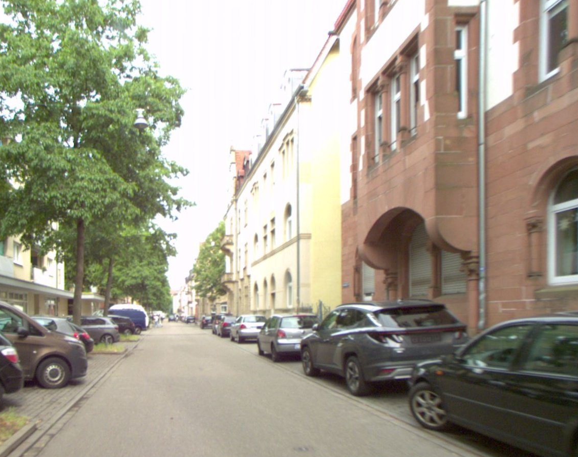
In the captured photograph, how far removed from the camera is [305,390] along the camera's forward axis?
9.43m

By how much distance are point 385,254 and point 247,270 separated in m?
25.3

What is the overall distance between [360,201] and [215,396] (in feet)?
26.4

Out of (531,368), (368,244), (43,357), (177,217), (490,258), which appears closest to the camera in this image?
(531,368)

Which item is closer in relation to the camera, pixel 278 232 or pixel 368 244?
pixel 368 244

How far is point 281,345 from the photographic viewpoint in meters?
13.5

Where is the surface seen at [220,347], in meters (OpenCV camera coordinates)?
(-3.02, 5.18, 20.08)

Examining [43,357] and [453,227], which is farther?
[453,227]

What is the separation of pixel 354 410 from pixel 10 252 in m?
24.8

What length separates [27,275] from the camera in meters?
28.1

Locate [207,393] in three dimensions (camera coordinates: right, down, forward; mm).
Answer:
(-1599, 3246, 8814)

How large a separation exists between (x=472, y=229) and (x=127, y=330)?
22562 millimetres

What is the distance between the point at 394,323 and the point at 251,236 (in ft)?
98.9

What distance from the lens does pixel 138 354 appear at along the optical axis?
17447mm

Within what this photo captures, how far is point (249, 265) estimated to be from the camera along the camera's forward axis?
38.4 m

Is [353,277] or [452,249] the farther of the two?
[353,277]

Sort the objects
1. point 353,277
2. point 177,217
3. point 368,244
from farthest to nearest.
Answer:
1. point 177,217
2. point 353,277
3. point 368,244

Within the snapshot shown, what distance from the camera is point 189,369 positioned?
12.6 metres

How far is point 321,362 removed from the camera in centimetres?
995

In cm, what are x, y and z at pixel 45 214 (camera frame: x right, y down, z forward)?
(-956, -74, 1709)

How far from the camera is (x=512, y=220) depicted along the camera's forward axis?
10512mm

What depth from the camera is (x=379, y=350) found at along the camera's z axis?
7867 millimetres

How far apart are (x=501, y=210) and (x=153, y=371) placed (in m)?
8.91
